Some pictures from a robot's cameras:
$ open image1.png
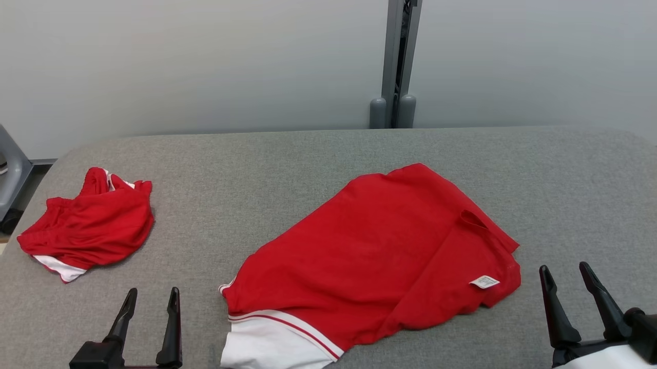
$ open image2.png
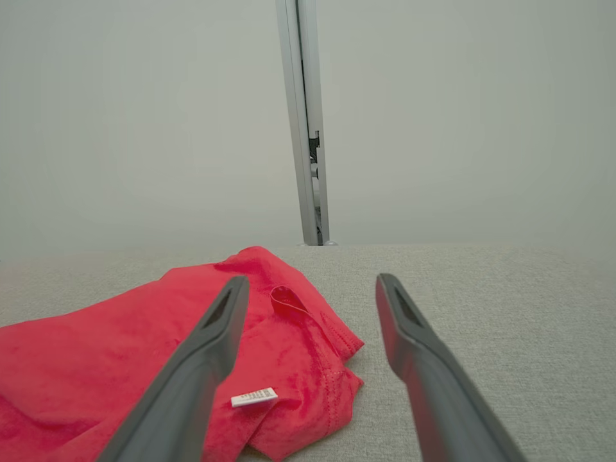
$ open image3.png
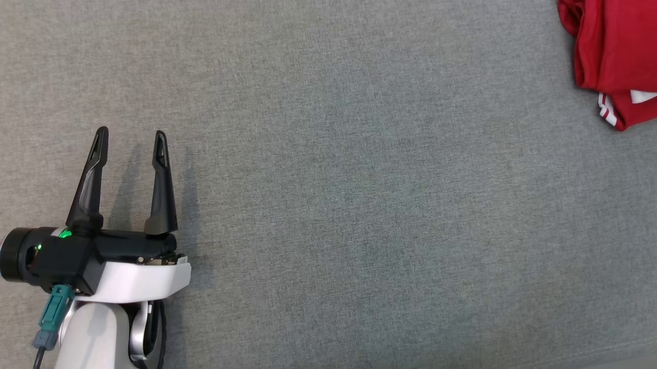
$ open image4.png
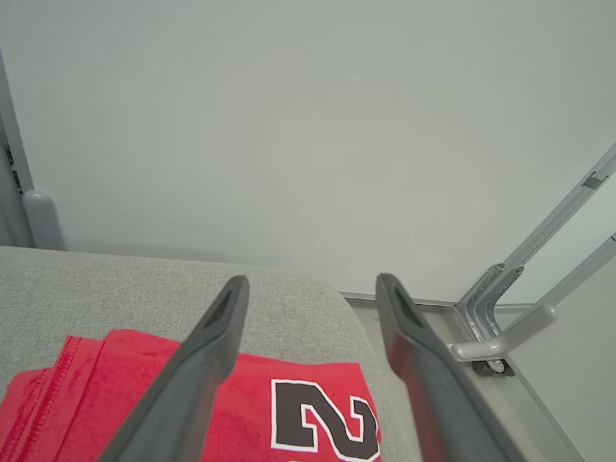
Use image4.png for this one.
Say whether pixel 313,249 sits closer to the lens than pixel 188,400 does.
no
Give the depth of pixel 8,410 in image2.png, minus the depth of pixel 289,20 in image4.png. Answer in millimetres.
-132 millimeters
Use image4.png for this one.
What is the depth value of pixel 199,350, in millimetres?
73 millimeters
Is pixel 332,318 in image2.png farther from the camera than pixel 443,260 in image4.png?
no
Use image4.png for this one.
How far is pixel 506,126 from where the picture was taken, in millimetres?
469 millimeters
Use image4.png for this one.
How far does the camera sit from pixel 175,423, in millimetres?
57 millimeters
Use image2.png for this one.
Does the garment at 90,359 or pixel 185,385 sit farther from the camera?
the garment at 90,359
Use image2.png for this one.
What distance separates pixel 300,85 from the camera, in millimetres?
666 millimeters
